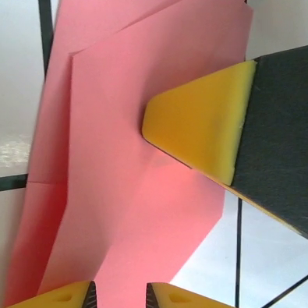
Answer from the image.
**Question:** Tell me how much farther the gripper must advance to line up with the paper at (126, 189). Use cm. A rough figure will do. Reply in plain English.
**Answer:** Counting only the direction the gripper points, the paper at (126, 189) is ahead of the jaw tips by 3 cm.

